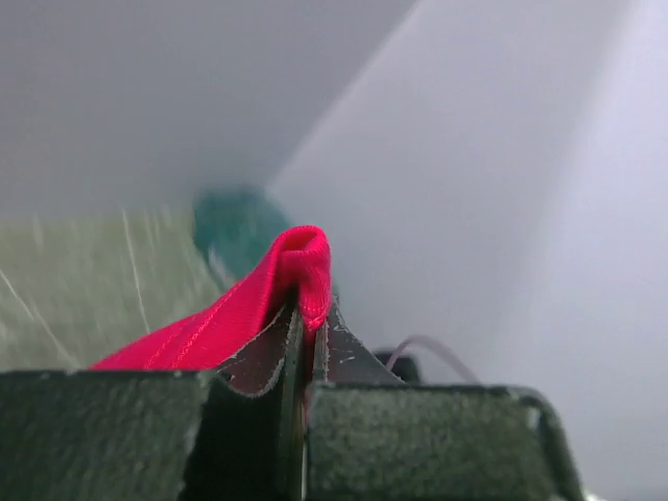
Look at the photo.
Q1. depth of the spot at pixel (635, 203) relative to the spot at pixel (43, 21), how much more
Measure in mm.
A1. Around 168 millimeters

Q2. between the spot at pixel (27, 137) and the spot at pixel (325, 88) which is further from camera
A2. The spot at pixel (325, 88)

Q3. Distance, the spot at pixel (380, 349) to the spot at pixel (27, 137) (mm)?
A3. Around 751 millimeters

